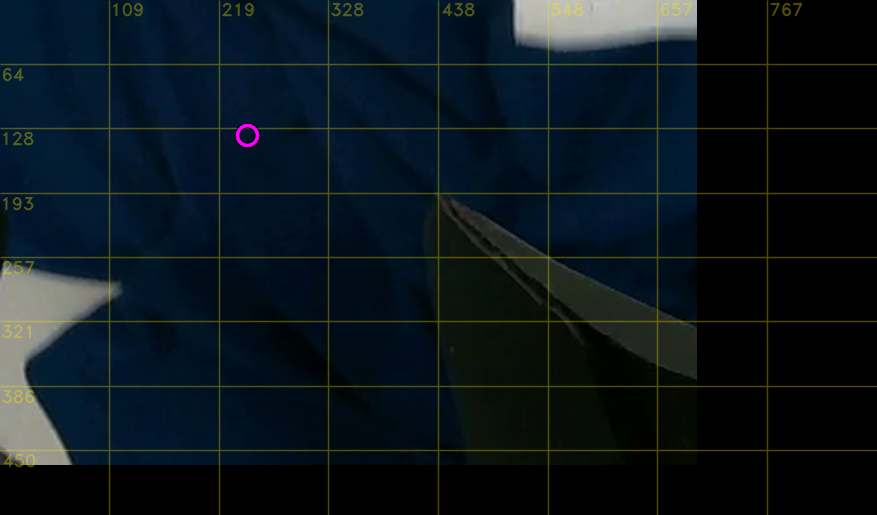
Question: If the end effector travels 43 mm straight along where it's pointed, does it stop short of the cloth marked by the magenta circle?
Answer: yes

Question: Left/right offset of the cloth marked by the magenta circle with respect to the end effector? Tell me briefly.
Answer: 6 mm to the right, more or less.

